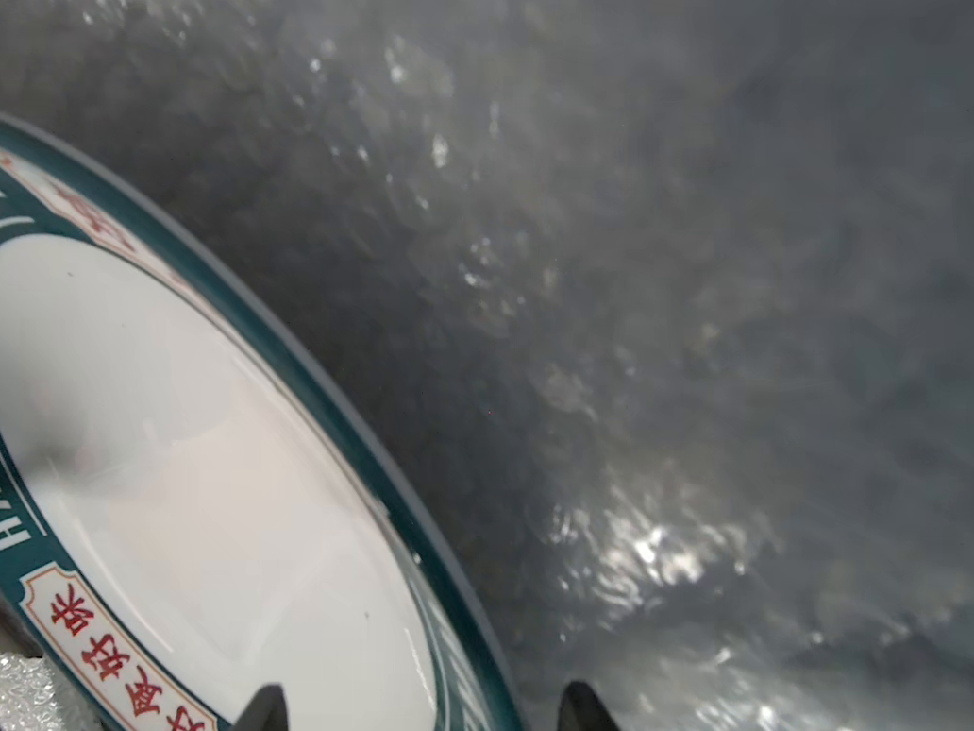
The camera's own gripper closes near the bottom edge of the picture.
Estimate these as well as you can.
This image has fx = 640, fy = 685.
**remaining end effector advance to the bubble wrap sheet at (766, 164) (mm)?**
6mm

**Give me the in-plane correction for aiming the gripper at the bubble wrap sheet at (766, 164). Answer in mm.**
right by 35mm, up by 75mm

